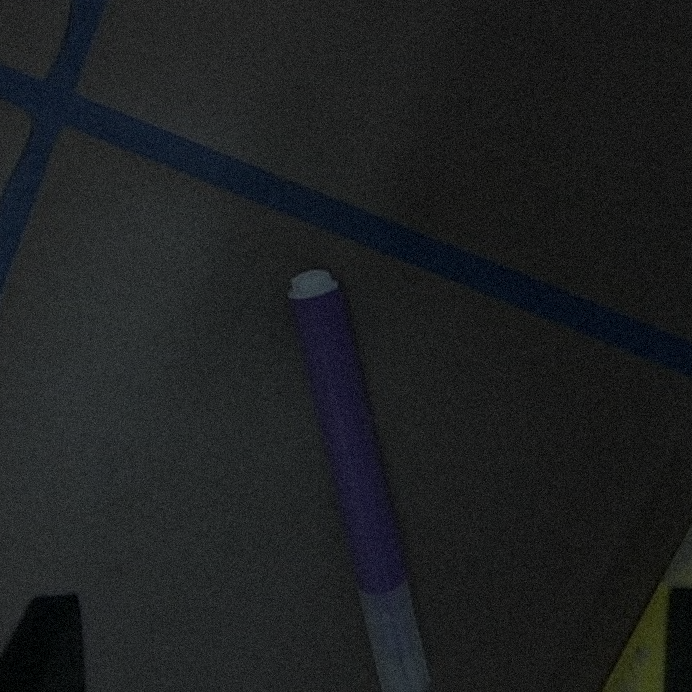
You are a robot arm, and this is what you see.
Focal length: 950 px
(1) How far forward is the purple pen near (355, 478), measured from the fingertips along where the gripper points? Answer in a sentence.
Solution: That'd be 115mm.
